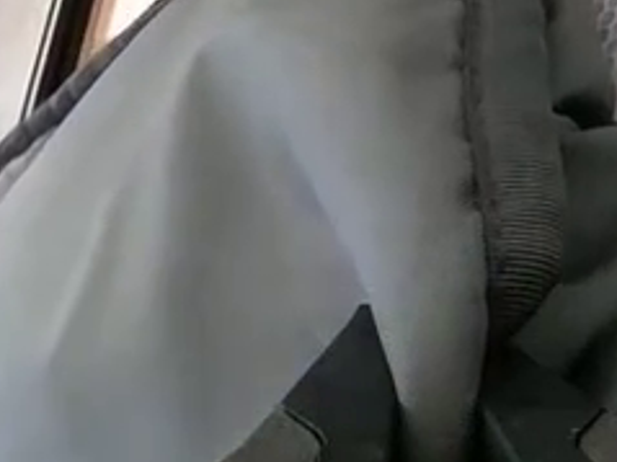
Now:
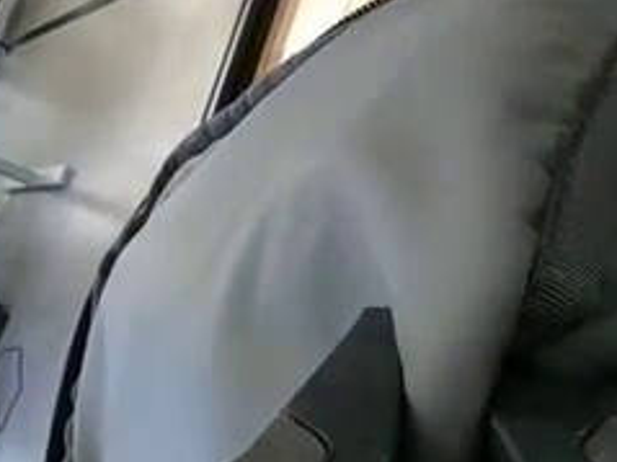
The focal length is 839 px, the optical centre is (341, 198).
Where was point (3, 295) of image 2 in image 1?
out of view
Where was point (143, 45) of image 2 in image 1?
out of view
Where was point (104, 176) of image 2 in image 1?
out of view
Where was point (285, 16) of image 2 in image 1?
[105, 1]
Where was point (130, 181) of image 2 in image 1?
out of view
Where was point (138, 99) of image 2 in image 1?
out of view
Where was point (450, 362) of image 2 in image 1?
on the gripper
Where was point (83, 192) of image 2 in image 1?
out of view
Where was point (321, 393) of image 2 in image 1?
on the gripper
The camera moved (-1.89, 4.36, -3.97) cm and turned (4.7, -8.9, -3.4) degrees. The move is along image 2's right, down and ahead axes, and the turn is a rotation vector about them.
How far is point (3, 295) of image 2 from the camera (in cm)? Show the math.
Same point in image 1: out of view, so can't triangulate
Depth ≈ 342.0 cm
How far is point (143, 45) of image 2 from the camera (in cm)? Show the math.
Same point in image 1: out of view, so can't triangulate
Depth ≈ 338.6 cm
